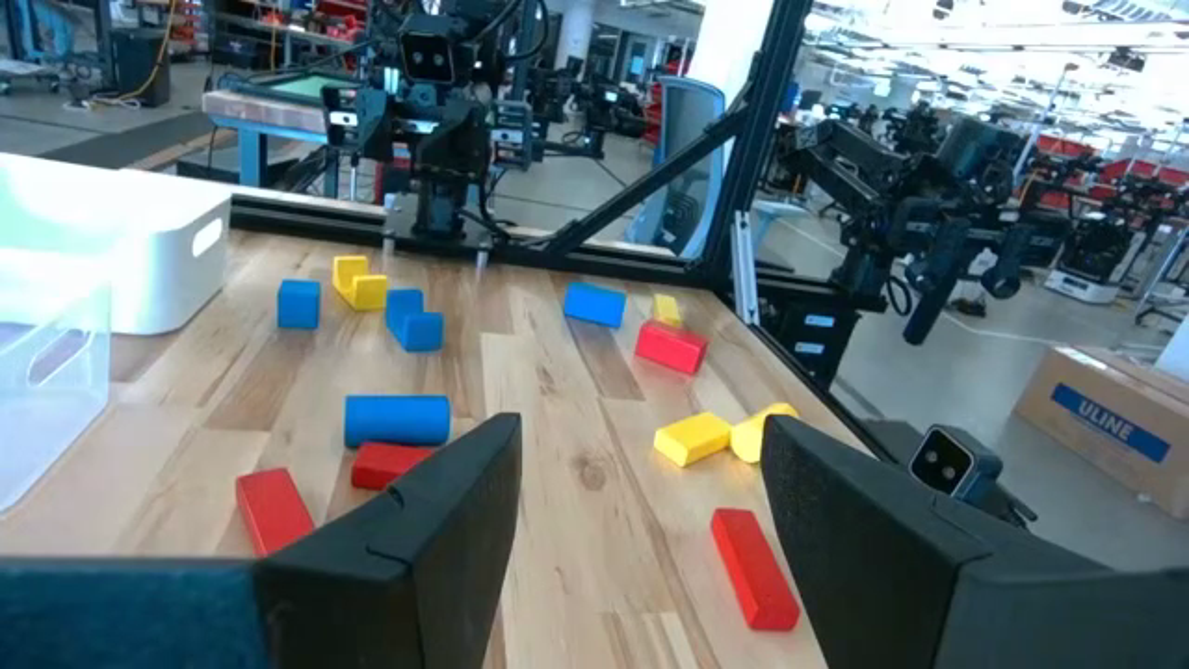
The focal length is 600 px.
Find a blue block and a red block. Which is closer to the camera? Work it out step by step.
Blue block: at (597, 303), depth ≈ 63.4 cm
Red block: at (770, 606), depth ≈ 30.4 cm
Comparison: 30.4 < 63.4
Closer: red block
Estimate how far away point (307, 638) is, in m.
0.04
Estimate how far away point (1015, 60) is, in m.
3.56
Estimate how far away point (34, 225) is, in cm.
49.9
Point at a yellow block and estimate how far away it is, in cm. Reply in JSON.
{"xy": [695, 437], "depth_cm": 43.7}
